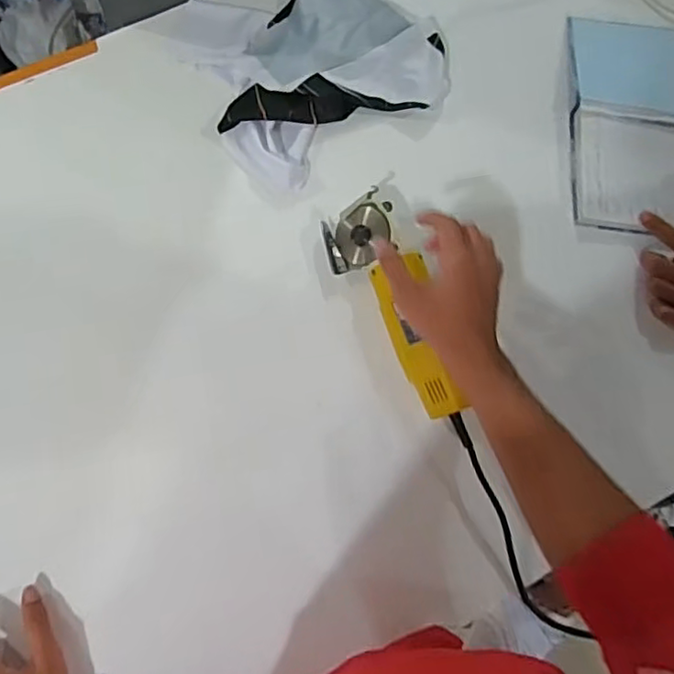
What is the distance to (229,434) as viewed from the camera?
689 mm

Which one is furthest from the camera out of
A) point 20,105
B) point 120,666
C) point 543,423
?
point 20,105

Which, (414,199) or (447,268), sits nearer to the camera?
(447,268)

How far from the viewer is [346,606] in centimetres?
64.4

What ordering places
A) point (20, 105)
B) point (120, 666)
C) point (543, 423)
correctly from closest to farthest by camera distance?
point (543, 423) < point (120, 666) < point (20, 105)

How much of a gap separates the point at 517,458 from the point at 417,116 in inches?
16.91

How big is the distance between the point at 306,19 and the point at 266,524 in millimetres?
609

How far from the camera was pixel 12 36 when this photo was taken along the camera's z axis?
1275 mm

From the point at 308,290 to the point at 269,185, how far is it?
0.445ft

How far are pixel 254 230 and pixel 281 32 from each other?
0.28 m

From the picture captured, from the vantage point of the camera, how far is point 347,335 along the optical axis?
69.3cm

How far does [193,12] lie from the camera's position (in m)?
0.75

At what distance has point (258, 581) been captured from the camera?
0.66 metres

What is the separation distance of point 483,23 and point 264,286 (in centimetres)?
48.5

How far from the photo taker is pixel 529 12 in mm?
818

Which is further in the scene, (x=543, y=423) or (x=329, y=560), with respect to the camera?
(x=329, y=560)

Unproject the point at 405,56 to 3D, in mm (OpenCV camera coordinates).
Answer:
(87, -364, 742)

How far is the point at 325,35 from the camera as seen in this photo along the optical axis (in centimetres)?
73.1

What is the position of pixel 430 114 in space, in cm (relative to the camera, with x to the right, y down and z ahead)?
(11.6, -28.7, 75.0)

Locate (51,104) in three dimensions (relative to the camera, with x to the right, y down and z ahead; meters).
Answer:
(-0.372, -0.301, 0.708)

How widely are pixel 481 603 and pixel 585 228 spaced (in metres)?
0.41

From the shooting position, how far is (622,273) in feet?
2.37

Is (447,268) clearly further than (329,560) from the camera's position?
No
